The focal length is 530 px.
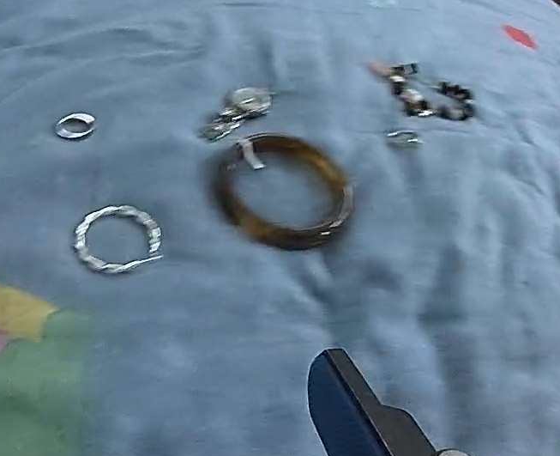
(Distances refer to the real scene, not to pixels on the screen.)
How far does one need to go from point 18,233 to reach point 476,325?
234 millimetres

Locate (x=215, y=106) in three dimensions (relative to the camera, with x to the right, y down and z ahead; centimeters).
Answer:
(-3.8, -7.4, 31.6)

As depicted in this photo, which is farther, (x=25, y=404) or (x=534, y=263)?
(x=534, y=263)

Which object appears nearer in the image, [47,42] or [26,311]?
[26,311]

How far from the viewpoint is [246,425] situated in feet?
0.67

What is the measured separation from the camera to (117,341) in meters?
0.21

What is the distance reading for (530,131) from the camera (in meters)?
0.40

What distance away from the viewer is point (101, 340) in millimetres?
207

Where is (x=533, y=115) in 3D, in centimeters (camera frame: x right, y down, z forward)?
(23.2, -9.4, 42.6)

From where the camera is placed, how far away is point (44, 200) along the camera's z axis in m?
0.24

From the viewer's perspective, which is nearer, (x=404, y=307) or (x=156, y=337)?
(x=156, y=337)

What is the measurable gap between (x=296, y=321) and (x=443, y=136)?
188mm

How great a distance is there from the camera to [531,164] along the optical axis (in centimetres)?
36.5

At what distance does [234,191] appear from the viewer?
0.899ft

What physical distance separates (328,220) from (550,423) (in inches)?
6.44

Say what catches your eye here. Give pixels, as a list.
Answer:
- dark brown bangle (284, 191)
- small silver ring (75, 126)
- beaded bracelet (430, 94)
- silver hoop (117, 240)

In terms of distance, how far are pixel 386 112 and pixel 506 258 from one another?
0.13m

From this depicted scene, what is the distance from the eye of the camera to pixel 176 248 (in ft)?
0.81
